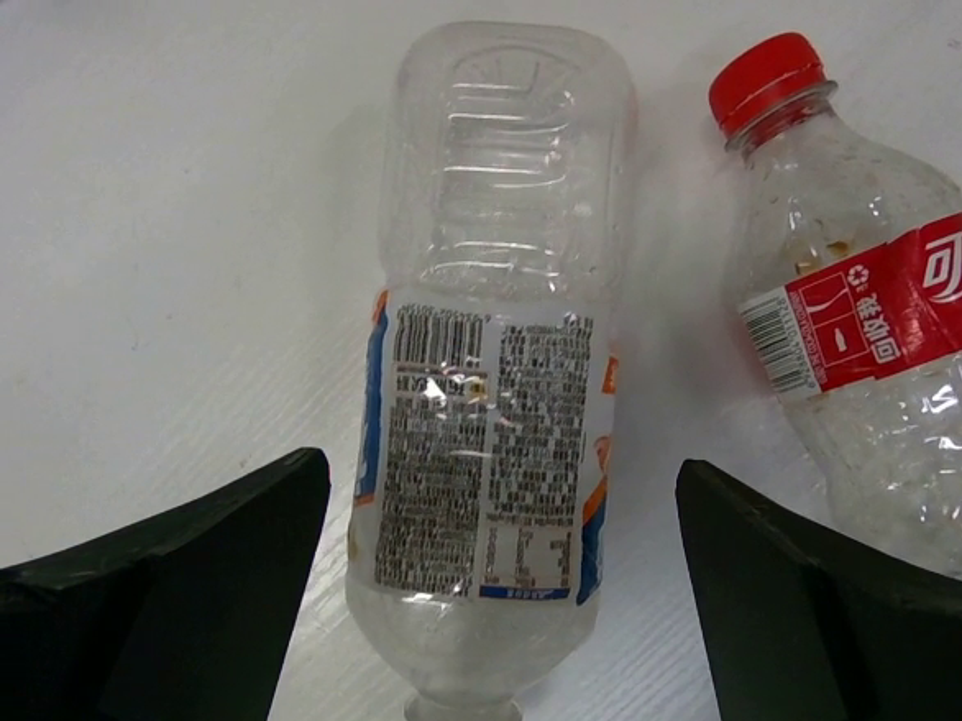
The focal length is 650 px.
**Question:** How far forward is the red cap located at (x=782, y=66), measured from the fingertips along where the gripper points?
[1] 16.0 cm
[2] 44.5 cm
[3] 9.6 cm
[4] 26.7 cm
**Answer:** [3] 9.6 cm

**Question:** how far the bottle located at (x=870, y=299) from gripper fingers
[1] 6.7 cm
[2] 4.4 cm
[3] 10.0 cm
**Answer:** [3] 10.0 cm

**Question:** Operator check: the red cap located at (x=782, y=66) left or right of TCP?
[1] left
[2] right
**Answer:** [2] right

